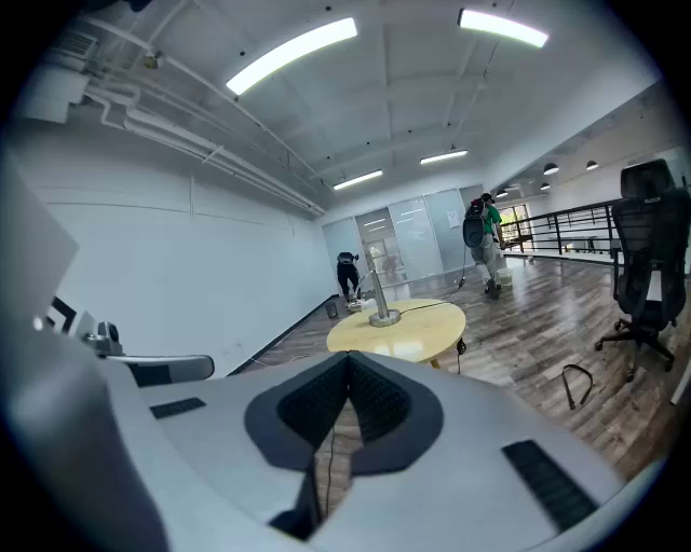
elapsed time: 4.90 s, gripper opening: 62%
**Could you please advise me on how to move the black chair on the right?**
Roll it gently on its casters.

**Looking at this photo, what's the depth of the spot at 380,189?**
About 15.8ft.

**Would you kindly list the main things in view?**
Round table, office chair, two people, ceiling lights, railing, gripper.

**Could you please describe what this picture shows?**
A wide-angle view from a gripper shows a bright indoor room with wood-look flooring, a round pale table with a grey stand on it, a black chair and two people in the background.

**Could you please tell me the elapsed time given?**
4.90 s

**The spot at 445,193 and the lamp at 377,298: which of them is farther from the lens?**
The spot at 445,193 is farther.

